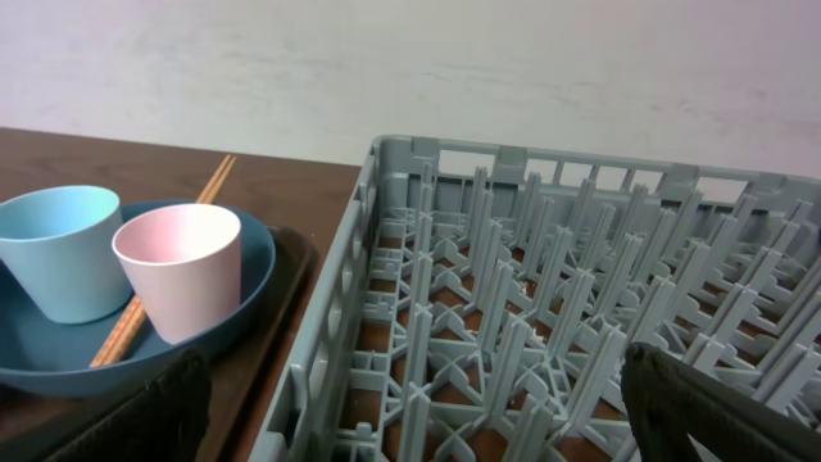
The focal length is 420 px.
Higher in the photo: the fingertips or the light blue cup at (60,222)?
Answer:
the light blue cup at (60,222)
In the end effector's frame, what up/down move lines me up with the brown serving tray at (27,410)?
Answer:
down by 134 millimetres
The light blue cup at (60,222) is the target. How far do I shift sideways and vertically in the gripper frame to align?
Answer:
left by 258 millimetres; down by 51 millimetres
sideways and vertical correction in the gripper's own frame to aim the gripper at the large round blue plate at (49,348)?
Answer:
left by 251 millimetres; down by 124 millimetres
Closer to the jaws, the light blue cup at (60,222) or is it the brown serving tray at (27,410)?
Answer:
the brown serving tray
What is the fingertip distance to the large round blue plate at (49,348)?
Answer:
319 millimetres
